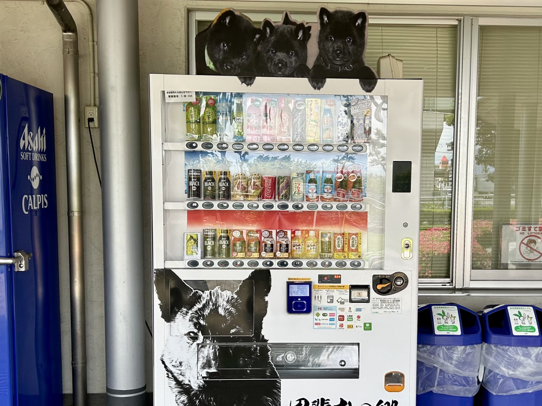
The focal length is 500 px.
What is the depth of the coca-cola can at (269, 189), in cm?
280.1
